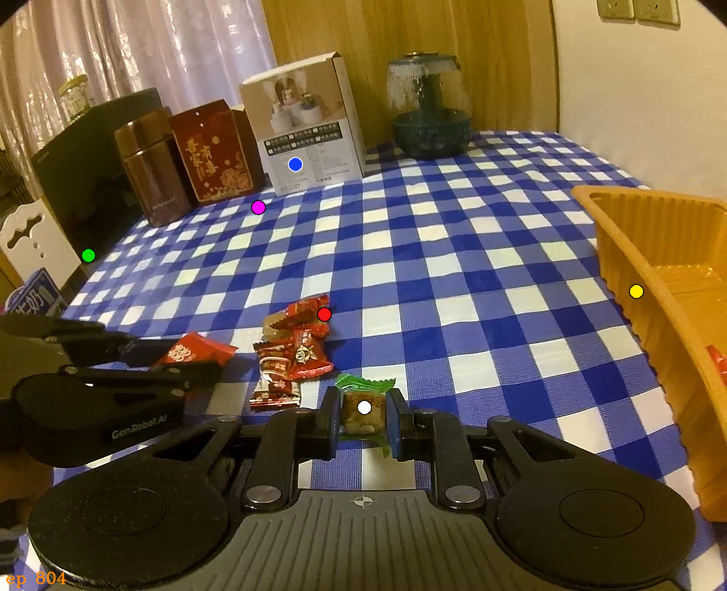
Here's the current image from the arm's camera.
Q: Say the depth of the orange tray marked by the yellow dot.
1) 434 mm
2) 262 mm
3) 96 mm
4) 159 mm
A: 4
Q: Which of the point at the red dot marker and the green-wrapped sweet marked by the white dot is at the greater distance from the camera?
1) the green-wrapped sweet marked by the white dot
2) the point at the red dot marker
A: 2
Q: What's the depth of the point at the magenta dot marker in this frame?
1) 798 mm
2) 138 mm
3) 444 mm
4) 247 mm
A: 3
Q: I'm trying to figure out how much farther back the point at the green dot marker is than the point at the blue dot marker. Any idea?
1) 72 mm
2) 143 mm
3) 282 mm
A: 3
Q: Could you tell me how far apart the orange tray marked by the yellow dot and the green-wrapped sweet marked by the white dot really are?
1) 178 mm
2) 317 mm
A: 1
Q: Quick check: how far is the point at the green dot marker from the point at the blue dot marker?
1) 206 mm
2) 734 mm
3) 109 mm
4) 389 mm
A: 2
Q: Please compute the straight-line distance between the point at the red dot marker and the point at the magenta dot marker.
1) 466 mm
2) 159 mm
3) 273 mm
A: 3
